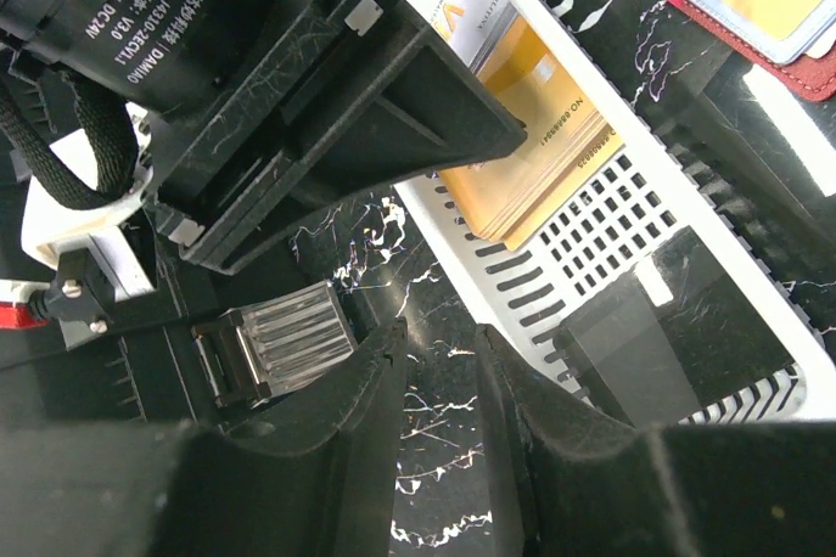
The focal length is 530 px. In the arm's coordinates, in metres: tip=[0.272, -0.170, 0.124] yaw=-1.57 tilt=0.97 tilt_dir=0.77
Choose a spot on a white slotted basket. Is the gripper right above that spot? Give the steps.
White slotted basket: at (522, 288)
Going straight down, the gripper lands at: (619, 270)
Gap right in the image ~ -0.042 m
Gap up in the image ~ -0.015 m
Image right, in the arm's axes = (cos(yaw), sin(yaw)) = (cos(-1.57), sin(-1.57)) = (0.001, -1.000)
Image up, in the arm's axes = (-sin(yaw), cos(yaw)) = (1.000, 0.001)
Move = gap right * image right + gap up * image up = -0.042 * (0.001, -1.000) + (-0.015) * (1.000, 0.001) = (-0.015, 0.042) m
Goal = tip + move = (0.272, -0.170) + (-0.015, 0.042) = (0.257, -0.128) m
Length of the move = sqrt((-0.015)**2 + 0.042**2) = 0.045 m
Lined up (within 0.02 m)? 0.045 >= 0.02, so no
